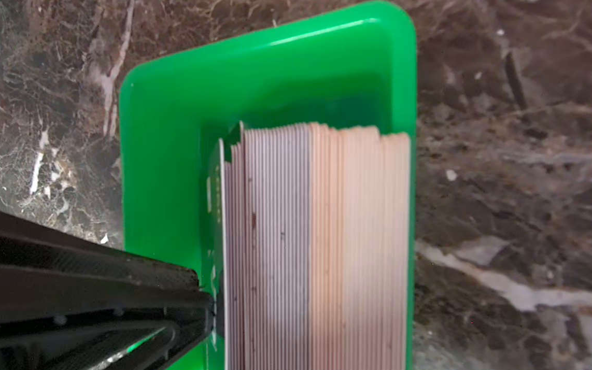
What depth does the camera see the credit cards at pixel [314, 281] at? Report lengths in centimeters. Answer in JSON. -> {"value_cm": 9.4}
What depth does the camera see pixel [388, 315] at? Report lengths in centimeters. Answer in JSON. -> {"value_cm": 8.9}
What depth does the camera see pixel [449, 307] at? Report lengths in centimeters. Answer in JSON. -> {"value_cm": 12.8}
What depth does the camera see pixel [273, 191] at? Report lengths in centimeters. Answer in JSON. -> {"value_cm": 9.9}
What depth does the camera see pixel [334, 47] at? Report lengths in centimeters. Answer in JSON. -> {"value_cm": 10.8}
